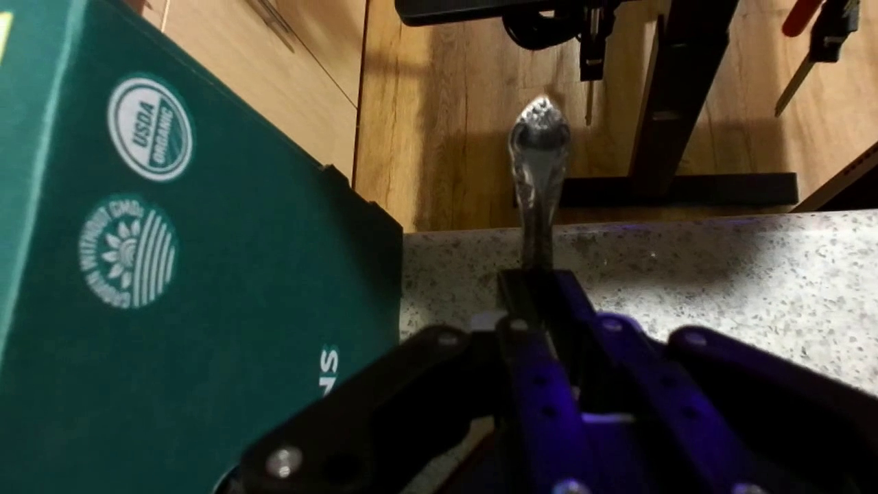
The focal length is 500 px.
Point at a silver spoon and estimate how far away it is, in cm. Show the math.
Location: (539, 161)
Edges: (512, 179), (563, 184)
Size in the image = sqrt((563 - 512)^2 + (184 - 179)^2) = 51 px
True size ≈ 1.7 cm
Distance = focal length * true size / size in the image = 500 * 1.7 / 51 = 16.7 cm
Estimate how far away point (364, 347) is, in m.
0.33
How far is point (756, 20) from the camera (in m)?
1.25
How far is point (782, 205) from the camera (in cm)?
108.5
